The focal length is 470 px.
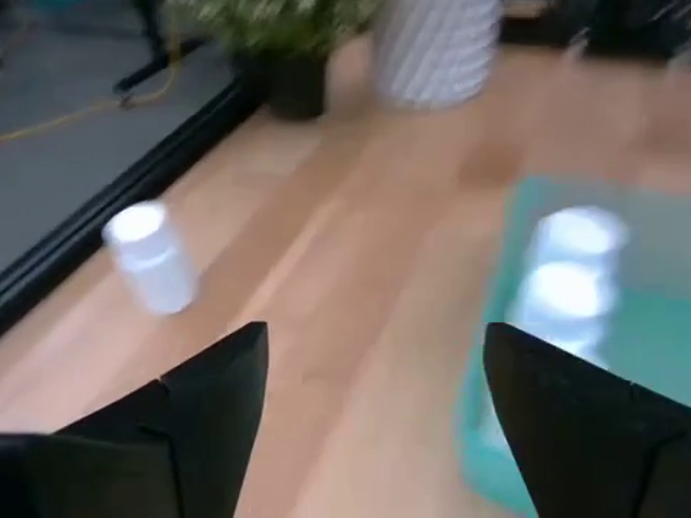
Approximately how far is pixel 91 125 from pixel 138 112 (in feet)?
0.903

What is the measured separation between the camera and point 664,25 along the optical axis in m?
0.540

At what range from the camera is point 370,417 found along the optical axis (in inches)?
10.00

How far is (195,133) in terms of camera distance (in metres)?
0.465

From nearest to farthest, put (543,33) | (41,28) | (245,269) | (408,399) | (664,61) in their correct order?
1. (408,399)
2. (245,269)
3. (664,61)
4. (543,33)
5. (41,28)

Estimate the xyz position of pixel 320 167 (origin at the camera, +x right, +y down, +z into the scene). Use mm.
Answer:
(-24, -86, 438)

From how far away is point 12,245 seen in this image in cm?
188.3

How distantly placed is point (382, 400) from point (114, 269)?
0.228 m

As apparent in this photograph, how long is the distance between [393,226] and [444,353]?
12.3 cm

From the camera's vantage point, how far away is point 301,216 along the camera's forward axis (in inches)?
15.23

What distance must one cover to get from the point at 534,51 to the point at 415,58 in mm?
222

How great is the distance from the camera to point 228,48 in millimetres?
404

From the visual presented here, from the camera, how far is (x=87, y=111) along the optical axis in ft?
9.060

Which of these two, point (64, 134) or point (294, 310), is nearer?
point (294, 310)

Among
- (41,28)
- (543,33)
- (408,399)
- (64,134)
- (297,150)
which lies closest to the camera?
(408,399)

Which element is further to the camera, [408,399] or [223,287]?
[223,287]

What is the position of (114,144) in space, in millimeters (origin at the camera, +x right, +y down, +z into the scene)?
(-1246, -616, 2447)

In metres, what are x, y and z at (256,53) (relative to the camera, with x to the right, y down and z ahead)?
(-0.087, -0.201, 0.455)

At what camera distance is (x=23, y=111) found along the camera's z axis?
9.199ft

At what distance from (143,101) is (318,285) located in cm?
294.5

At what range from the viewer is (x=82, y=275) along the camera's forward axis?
13.64 inches

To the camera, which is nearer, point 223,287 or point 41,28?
point 223,287

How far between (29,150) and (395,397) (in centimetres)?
288.1
